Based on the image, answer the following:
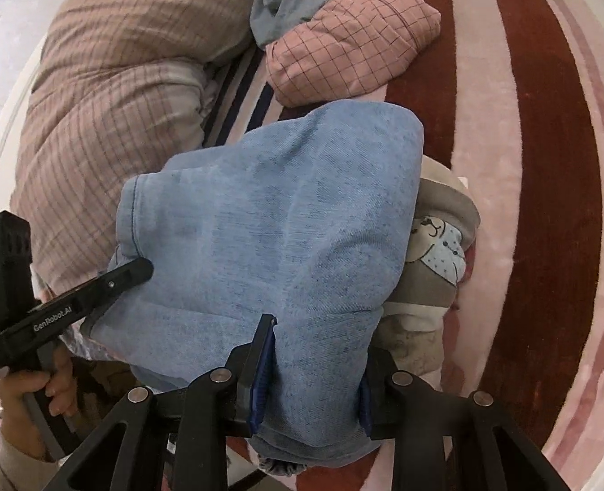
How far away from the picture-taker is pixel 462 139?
0.188 metres

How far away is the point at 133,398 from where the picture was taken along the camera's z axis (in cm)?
6.1

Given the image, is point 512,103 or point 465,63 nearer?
point 512,103

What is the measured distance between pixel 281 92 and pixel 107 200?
0.237 meters

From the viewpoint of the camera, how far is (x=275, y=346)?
0.094m

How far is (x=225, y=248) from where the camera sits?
143 mm

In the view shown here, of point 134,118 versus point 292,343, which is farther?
point 134,118

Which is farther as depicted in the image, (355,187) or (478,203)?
(478,203)

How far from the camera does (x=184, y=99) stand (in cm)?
32.6

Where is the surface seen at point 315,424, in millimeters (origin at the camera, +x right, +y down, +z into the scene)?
(4, 59, 77)

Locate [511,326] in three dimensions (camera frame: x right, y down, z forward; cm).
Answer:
(14.5, 5.5, 14.4)

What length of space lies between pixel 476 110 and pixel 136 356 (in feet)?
1.116

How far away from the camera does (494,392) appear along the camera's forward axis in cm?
14.1

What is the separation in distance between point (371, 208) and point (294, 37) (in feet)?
0.849

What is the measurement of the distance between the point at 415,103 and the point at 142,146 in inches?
12.10

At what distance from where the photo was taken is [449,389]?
0.163 m

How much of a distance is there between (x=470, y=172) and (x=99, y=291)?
0.978 feet

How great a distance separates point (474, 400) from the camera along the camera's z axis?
5.9cm

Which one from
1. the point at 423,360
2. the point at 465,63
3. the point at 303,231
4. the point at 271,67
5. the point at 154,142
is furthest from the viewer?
the point at 154,142

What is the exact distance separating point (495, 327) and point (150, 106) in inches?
16.44

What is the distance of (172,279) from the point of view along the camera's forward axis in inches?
6.90

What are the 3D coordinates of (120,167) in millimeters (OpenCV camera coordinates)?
(-216, -95, 270)

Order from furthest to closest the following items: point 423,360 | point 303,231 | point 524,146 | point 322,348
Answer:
point 524,146
point 423,360
point 303,231
point 322,348
